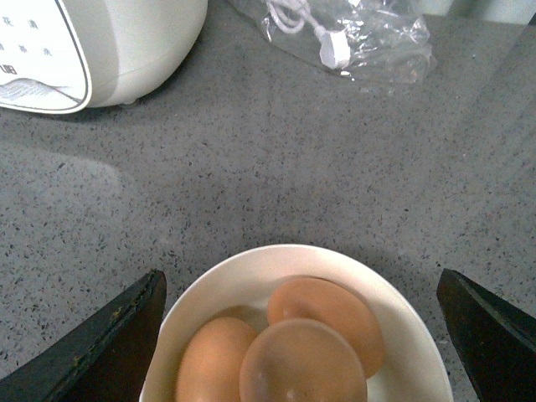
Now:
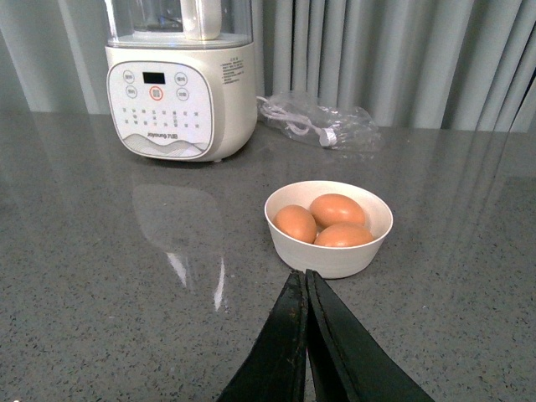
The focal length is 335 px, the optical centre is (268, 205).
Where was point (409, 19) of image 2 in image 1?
out of view
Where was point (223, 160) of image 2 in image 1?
[138, 101]
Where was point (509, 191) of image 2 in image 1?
out of view
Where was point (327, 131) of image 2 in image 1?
[335, 38]
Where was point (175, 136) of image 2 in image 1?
[10, 69]
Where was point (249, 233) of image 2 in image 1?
hidden
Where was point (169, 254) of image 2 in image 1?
out of view
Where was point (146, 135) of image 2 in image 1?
out of view
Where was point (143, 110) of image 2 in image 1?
out of view
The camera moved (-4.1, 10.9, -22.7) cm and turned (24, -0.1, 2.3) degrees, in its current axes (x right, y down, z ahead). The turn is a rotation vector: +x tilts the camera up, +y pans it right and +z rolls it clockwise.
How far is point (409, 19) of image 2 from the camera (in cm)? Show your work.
In image 1: out of view, so can't triangulate
Estimated depth: about 60.1 cm
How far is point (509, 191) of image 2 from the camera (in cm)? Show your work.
In image 1: out of view, so can't triangulate
Estimated depth: about 45.6 cm
